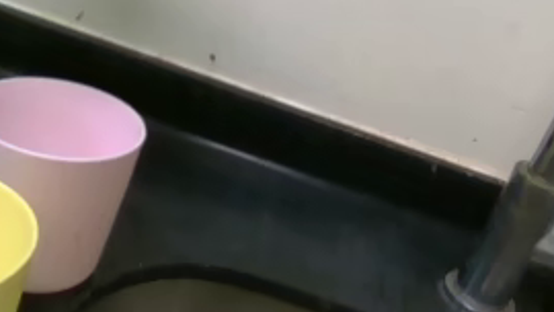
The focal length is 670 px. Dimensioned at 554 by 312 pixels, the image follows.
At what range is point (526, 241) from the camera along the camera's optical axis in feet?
1.300

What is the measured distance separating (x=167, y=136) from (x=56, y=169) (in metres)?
0.219

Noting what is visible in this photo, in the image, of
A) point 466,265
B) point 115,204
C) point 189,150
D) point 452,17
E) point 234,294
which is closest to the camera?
point 115,204

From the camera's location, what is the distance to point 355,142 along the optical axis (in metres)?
0.504

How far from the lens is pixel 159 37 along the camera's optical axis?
51.1cm

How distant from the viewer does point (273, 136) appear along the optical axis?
51.3cm

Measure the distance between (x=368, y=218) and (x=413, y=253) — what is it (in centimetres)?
4.5

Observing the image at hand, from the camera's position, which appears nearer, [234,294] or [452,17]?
[234,294]

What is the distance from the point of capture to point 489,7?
0.461 metres

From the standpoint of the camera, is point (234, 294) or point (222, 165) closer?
point (234, 294)

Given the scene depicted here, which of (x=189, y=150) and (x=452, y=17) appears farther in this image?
(x=189, y=150)

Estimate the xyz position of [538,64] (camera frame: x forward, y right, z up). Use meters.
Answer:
(0.471, 0.188, 0.065)

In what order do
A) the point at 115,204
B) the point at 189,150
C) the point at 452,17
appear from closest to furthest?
1. the point at 115,204
2. the point at 452,17
3. the point at 189,150

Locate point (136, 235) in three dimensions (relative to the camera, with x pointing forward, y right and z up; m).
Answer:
(0.397, -0.081, -0.046)

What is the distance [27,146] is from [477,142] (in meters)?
0.317

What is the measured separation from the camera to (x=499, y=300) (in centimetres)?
41.9

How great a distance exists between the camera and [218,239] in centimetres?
41.5

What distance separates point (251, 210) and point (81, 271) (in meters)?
0.138

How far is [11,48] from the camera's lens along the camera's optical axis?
519mm

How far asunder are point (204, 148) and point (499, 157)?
0.225 m

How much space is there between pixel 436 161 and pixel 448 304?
124mm

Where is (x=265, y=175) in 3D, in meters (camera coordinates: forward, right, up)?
(0.503, -0.007, -0.015)

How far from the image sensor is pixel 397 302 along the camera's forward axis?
0.406 meters
